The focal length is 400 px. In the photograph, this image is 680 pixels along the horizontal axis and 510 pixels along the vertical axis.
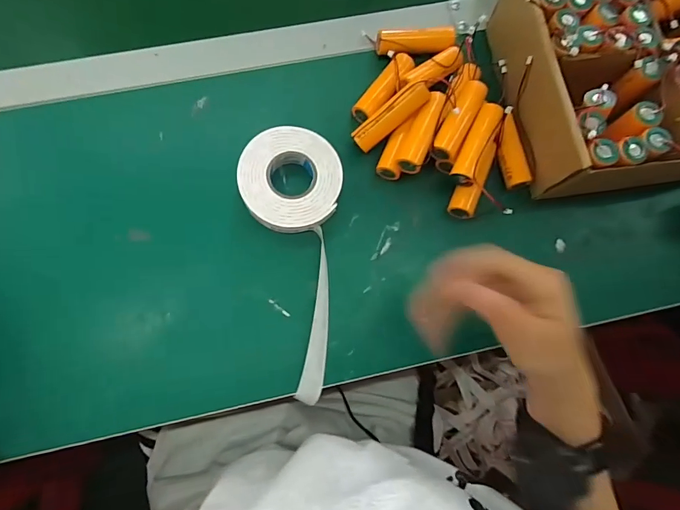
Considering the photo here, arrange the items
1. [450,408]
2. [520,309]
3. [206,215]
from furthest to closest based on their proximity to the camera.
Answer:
[450,408] → [206,215] → [520,309]

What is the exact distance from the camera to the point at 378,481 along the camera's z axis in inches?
10.90

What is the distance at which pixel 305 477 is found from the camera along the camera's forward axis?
275 millimetres

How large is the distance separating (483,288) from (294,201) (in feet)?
0.54

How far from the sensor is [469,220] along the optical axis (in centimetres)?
36.6

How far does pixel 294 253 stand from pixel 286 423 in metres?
0.19

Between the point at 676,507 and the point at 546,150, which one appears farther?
the point at 676,507

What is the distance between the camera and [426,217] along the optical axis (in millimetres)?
368

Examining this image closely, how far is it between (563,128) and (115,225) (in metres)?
0.42

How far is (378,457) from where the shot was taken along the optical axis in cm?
31.0

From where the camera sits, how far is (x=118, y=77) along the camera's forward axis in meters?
0.36

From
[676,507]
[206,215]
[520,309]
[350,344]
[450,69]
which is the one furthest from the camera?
[676,507]

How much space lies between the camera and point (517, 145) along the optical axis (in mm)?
374

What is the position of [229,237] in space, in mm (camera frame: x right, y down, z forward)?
(-119, -19, 419)

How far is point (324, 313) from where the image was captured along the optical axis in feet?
1.10

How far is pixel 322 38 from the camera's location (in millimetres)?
390

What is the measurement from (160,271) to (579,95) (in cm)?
41.2

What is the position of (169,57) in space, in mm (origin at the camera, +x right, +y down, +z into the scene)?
(-166, -191, 373)

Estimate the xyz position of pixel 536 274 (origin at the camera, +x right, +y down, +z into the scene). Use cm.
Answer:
(11.9, 1.2, 25.6)

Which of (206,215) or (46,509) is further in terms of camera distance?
(46,509)

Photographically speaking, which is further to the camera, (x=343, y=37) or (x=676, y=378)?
(x=676, y=378)

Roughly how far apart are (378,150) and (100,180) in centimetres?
27.9

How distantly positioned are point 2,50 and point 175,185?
0.83 meters
